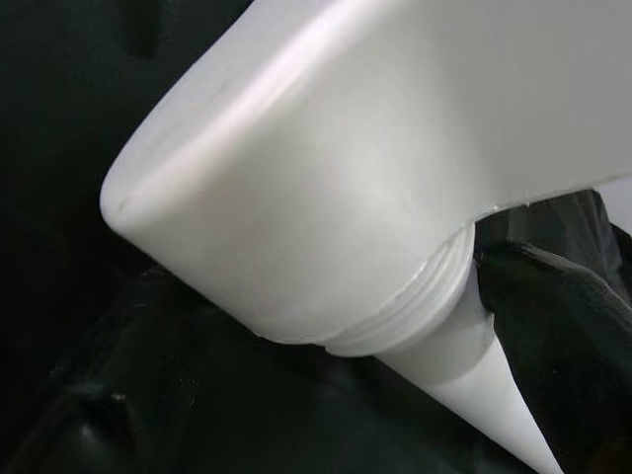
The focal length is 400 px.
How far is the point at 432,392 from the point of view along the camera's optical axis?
0.11 meters

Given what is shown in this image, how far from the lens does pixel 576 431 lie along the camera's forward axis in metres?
0.06

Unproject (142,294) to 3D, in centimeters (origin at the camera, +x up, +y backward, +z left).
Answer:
(-1.0, -6.6, 2.9)

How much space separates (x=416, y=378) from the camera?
0.330ft

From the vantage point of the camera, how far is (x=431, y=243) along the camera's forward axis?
6.4 cm

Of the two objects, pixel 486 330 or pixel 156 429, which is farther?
pixel 486 330

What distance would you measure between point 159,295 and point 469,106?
0.183 ft

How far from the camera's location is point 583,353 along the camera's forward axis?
0.199ft

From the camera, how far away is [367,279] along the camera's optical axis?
0.199ft

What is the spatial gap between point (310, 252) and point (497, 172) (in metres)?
0.03

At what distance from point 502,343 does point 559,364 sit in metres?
0.01

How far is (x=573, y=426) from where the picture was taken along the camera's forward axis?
63 millimetres

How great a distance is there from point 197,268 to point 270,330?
17 mm

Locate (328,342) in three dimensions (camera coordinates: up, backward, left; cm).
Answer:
(-1.9, -7.0, -0.2)

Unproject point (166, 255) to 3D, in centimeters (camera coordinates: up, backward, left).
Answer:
(-0.3, -6.3, 2.4)

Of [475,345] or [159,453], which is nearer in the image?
[159,453]

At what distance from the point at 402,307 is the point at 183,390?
0.131 feet

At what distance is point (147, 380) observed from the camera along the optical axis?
0.197ft

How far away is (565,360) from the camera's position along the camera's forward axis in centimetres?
6.4

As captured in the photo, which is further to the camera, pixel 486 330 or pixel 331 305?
pixel 486 330
